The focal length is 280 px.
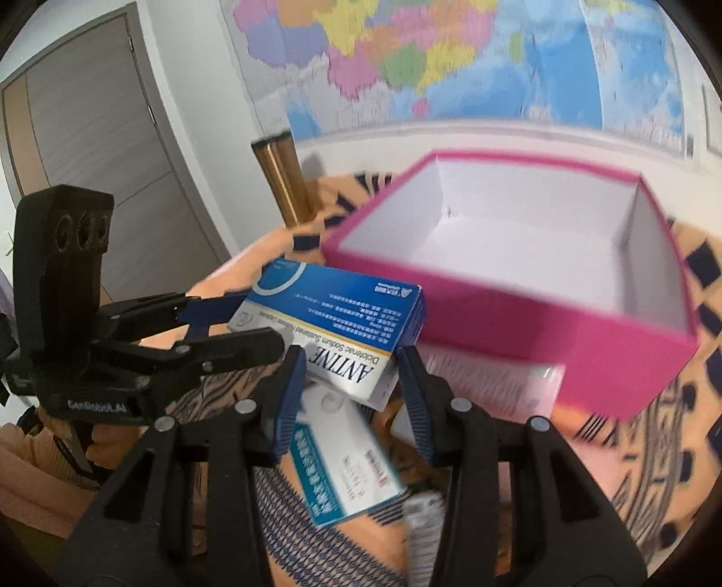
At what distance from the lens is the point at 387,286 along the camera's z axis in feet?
0.431

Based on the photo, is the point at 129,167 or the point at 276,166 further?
the point at 129,167

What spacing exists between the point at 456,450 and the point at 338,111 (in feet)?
1.846

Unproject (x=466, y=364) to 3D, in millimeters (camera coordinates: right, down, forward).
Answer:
(82, 57, 179)

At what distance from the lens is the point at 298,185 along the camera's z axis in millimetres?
520

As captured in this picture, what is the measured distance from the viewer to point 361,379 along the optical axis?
0.109 m

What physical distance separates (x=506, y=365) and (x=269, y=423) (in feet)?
0.521

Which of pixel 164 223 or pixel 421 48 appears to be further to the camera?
pixel 164 223

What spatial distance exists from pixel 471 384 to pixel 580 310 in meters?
0.093

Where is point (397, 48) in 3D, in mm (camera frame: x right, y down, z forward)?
(73, -359, 308)

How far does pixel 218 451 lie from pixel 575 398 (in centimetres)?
21.7

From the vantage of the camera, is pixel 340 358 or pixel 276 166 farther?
pixel 276 166

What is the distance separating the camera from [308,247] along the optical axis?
0.472 metres

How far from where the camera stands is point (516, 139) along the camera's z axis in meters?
0.293

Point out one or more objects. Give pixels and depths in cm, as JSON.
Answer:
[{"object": "pink box", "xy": [533, 325], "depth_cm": 13.2}, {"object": "teal carton", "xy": [348, 470], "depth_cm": 16.0}]

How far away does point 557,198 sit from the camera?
0.863ft

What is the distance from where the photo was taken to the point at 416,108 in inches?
14.40

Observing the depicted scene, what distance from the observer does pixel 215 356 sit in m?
0.109
